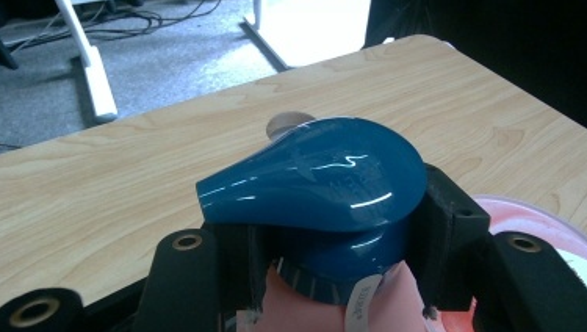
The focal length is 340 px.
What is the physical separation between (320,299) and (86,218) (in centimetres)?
21.3

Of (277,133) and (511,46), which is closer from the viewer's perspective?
(277,133)

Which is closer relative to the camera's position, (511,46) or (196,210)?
(196,210)

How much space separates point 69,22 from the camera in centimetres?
125.3

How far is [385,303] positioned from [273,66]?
145.3cm

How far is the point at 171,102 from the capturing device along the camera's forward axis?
4.175ft

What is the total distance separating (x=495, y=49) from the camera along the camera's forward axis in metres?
1.031

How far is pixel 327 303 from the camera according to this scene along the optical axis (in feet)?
0.270

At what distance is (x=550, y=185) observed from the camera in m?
0.269

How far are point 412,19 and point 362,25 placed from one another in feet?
2.071

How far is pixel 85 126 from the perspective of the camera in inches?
46.91

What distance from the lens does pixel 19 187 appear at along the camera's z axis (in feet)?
0.829

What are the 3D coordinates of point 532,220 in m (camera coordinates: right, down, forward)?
(0.115, 0.026, 0.157)

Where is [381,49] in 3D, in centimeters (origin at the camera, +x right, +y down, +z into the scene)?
(10.5, -14.0, 40.8)

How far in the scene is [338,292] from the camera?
81 millimetres

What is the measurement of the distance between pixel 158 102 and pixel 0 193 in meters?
1.089

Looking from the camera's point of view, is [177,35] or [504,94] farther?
[177,35]
